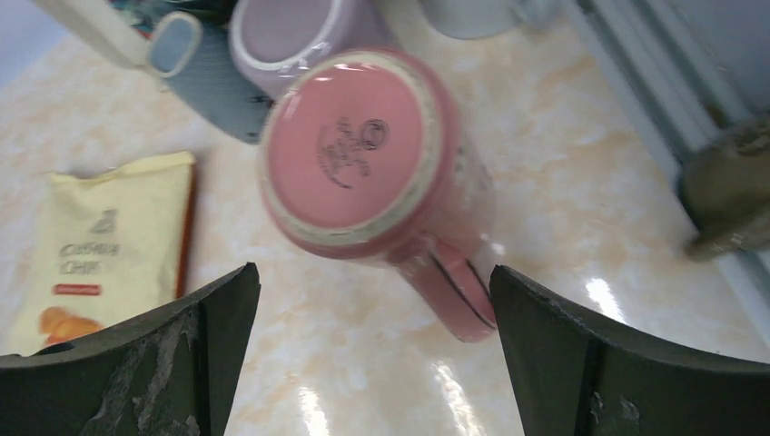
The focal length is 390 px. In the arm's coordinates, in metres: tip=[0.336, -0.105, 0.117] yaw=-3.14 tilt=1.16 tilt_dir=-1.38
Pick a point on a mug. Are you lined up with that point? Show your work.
Mug: at (378, 197)
Going straight down, the gripper lands at: (441, 292)
Gap right in the picture ≈ 0.008 m (as if seen from straight overhead; perspective puts the point's pixel left of the landing spot)
Gap up in the picture ≈ 0.025 m
Picture right, in the arm's axes = (cos(yaw), sin(yaw)) = (cos(-3.14), sin(-3.14)) = (-1.000, -0.002)
Picture up, in the arm's axes = (-sin(yaw), cos(yaw)) = (0.002, -1.000)
Move = gap right × picture right + gap up × picture up = 0.008 × (-1.000, -0.002) + 0.025 × (0.002, -1.000) = (-0.008, -0.025) m
New position = tip + move = (0.336, -0.105) + (-0.008, -0.025) = (0.328, -0.130) m
Distance to move = √((-0.008)² + (-0.025)²) = 0.026 m
Lined up (within 0.02 m)? 0.026 ≥ 0.02, so no
